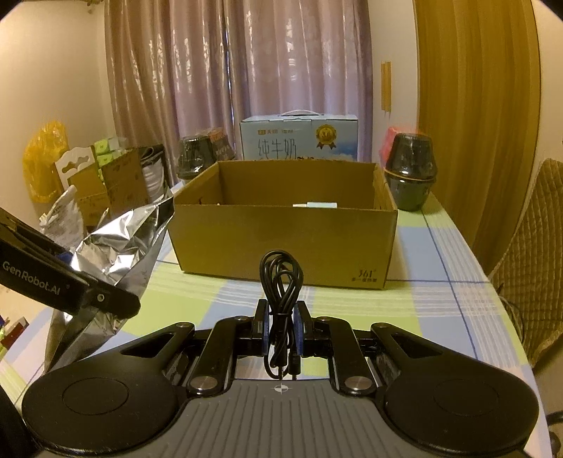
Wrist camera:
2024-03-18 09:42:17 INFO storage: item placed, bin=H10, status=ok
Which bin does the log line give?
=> Bin H10
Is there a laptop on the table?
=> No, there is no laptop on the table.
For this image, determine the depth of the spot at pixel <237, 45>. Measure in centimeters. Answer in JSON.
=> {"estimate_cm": 118.4}
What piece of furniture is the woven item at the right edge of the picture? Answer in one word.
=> Chair
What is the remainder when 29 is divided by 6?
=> The remainder is 5
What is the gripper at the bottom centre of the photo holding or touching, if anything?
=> It is holding a looped bundle of black cable.
